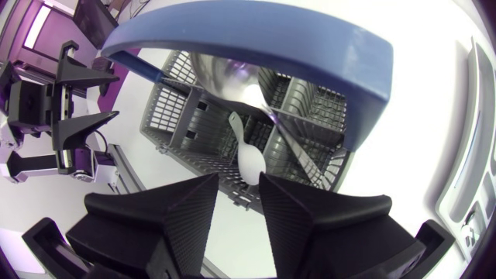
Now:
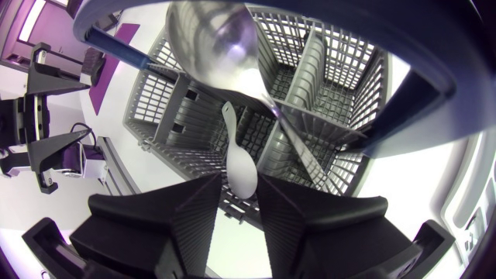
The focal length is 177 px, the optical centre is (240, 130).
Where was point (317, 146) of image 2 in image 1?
[314, 149]
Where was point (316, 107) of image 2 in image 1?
[312, 114]
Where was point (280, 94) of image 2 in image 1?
[279, 104]
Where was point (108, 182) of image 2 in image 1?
[118, 187]
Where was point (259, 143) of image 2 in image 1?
[262, 148]
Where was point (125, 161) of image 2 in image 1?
[135, 167]
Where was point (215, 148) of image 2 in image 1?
[223, 153]
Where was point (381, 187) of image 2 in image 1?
[373, 184]
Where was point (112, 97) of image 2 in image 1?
[122, 107]
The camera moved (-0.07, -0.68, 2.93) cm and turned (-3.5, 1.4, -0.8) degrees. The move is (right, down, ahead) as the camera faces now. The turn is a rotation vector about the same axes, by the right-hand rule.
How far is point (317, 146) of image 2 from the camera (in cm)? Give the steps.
Same point in image 1: (314, 149)
Lens distortion: too large to triangulate
Depth ≈ 20.2 cm
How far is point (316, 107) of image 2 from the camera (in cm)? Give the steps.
Same point in image 1: (312, 114)
Lens distortion: too large to triangulate
Depth ≈ 20.7 cm
